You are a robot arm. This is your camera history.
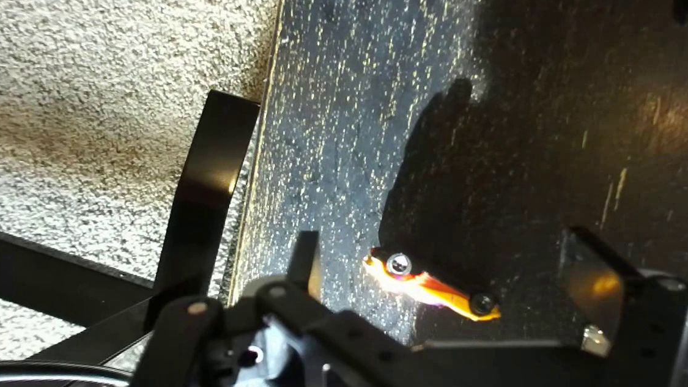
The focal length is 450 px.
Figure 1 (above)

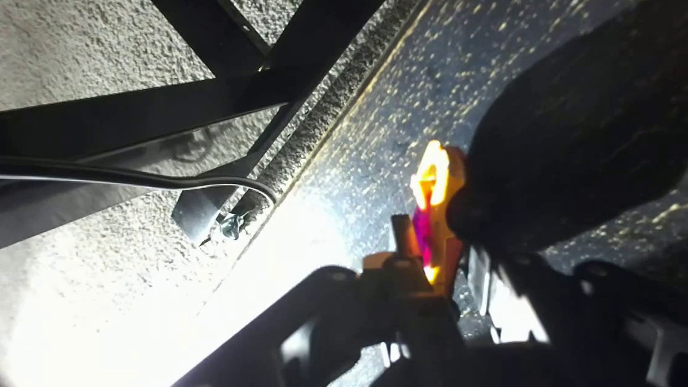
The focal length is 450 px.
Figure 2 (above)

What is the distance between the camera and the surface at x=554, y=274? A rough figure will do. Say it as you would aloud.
one hundred twenty-six millimetres
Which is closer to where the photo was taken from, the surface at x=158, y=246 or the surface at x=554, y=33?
the surface at x=554, y=33
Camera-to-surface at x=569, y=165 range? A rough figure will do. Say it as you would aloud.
one hundred fifty-four millimetres
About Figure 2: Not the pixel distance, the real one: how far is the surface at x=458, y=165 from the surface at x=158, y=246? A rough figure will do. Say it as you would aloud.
nine hundred ninety millimetres
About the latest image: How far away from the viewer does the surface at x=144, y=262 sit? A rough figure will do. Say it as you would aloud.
one thousand seventy millimetres
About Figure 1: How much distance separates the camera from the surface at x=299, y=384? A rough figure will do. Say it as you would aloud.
one hundred nine millimetres
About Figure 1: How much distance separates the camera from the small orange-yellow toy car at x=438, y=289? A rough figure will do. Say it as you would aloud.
two hundred forty-four millimetres
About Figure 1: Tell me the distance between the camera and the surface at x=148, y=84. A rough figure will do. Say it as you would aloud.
six hundred ninety-six millimetres
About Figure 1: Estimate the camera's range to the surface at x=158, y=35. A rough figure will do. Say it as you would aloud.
six hundred eighty-nine millimetres
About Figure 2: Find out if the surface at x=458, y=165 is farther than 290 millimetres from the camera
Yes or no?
no
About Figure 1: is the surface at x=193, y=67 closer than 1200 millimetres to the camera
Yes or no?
yes
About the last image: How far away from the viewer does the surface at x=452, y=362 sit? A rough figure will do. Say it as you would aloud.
eighty millimetres
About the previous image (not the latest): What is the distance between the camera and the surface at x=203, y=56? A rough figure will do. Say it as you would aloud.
six hundred eighty-two millimetres
